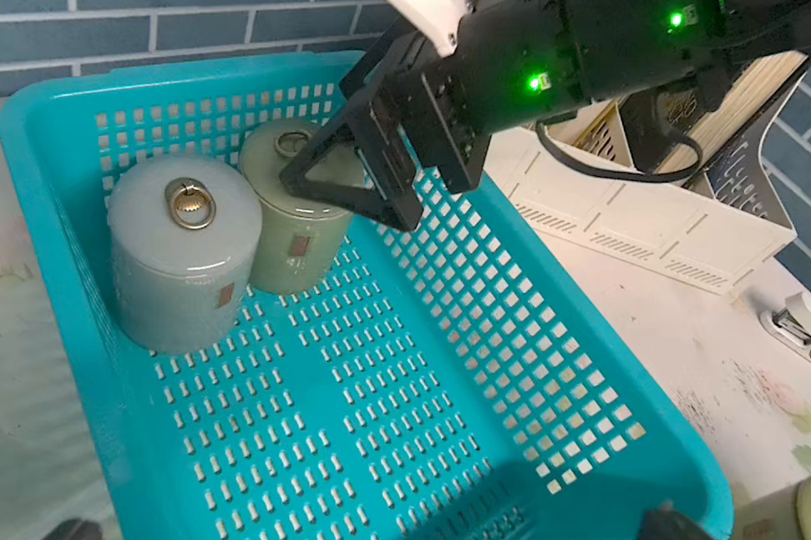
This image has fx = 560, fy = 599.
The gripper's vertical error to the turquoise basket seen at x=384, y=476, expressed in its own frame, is 20.0 cm down.
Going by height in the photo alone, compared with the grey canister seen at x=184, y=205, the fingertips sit lower.
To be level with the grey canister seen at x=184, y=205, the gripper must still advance 19.8 cm.
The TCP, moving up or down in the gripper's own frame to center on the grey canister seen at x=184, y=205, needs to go 4.4 cm down.
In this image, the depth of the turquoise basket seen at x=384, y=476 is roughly 33.7 cm.
